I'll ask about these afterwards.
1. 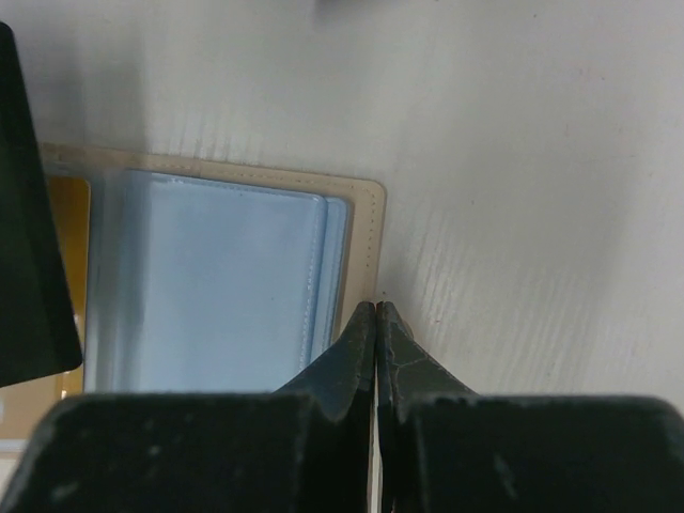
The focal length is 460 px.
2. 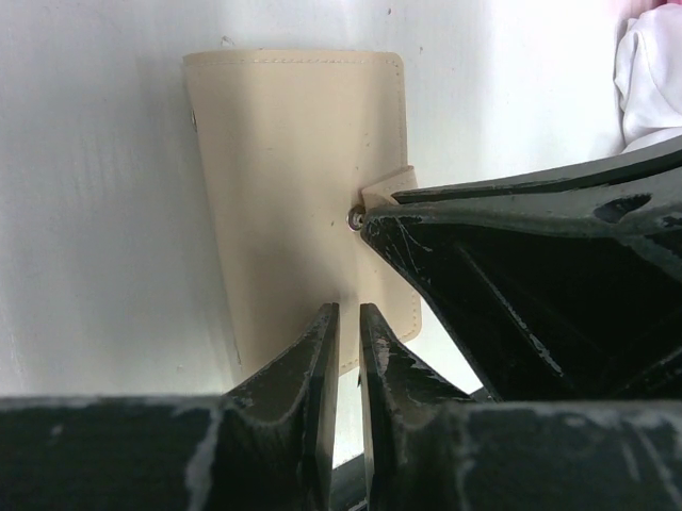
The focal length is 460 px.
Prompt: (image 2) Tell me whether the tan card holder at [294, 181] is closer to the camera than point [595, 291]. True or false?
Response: false

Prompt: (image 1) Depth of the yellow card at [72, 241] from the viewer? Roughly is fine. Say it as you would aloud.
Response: fifteen centimetres

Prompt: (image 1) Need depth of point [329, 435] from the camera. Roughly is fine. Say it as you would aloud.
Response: four centimetres

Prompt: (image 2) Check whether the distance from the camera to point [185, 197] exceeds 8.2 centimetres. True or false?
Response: true

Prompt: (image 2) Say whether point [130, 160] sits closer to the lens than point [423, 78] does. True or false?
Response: true

